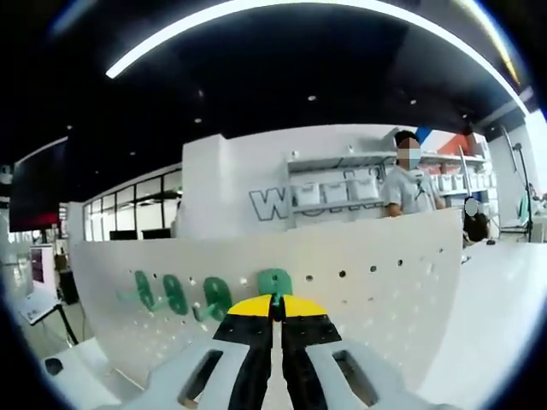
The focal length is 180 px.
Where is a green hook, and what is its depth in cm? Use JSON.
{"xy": [275, 281], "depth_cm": 12.7}
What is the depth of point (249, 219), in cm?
268.7
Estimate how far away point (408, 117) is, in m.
2.134
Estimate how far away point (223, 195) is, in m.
2.530
